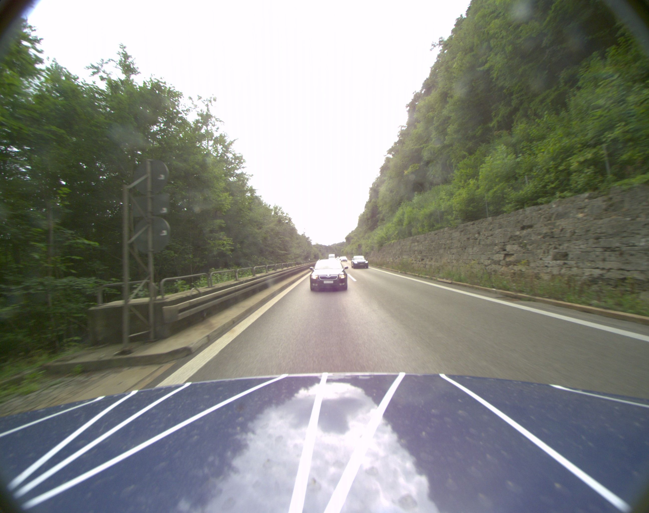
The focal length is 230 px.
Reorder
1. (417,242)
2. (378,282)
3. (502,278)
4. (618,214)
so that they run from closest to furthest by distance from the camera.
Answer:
(618,214)
(502,278)
(378,282)
(417,242)

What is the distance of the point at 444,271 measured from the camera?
491 inches

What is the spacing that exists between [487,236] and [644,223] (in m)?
5.46

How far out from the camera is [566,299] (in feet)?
20.9

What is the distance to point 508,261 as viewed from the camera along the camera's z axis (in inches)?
370

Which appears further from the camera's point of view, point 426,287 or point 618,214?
point 426,287

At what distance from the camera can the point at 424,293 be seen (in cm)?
959

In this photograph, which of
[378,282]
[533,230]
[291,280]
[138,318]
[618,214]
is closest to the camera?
[138,318]

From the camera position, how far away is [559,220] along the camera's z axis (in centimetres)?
760

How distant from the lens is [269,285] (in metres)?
11.5

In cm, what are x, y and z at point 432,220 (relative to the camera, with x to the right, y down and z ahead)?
(852, -305, 1816)

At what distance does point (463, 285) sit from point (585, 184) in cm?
525

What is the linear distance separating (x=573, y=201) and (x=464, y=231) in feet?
19.1

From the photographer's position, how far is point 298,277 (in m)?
17.6

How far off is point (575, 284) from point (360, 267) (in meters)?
24.7

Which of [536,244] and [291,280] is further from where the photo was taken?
[291,280]

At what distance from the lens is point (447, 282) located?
12.0m

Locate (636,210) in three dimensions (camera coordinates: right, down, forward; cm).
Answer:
(777, -122, 570)

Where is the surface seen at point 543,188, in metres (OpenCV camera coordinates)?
(8.57, -2.77, 8.95)

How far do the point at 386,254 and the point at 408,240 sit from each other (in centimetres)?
837

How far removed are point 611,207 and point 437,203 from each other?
51.0 ft

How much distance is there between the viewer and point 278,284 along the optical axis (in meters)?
13.4

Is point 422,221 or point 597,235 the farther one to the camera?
point 422,221
